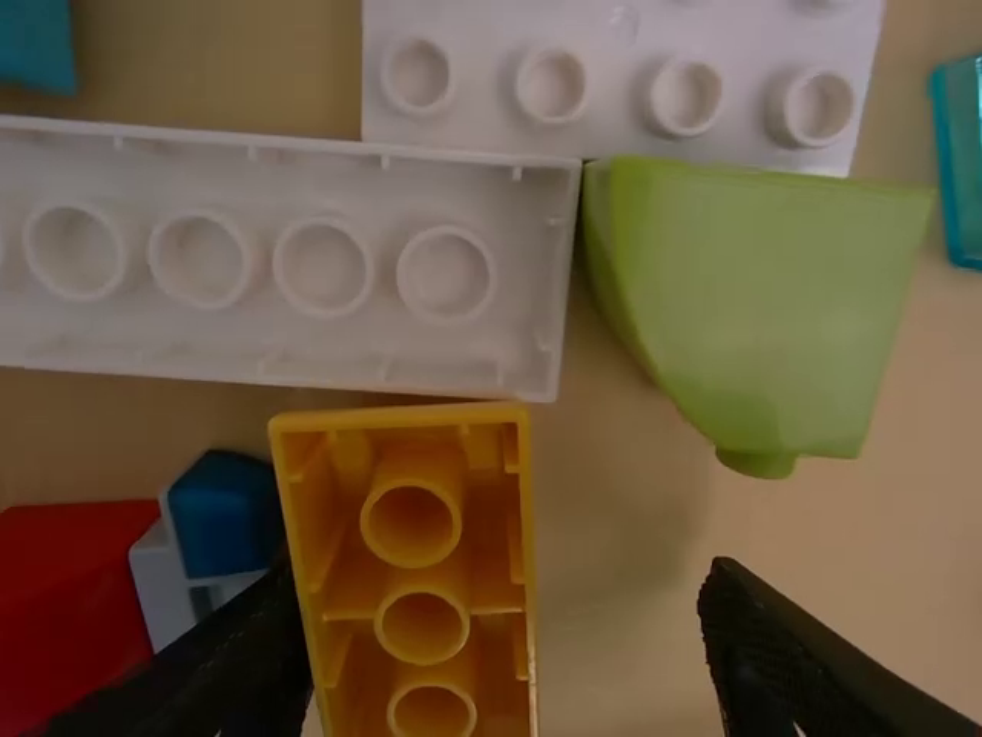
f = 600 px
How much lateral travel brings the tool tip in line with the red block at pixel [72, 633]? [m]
0.062m left
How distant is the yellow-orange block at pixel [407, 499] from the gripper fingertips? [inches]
1.0in
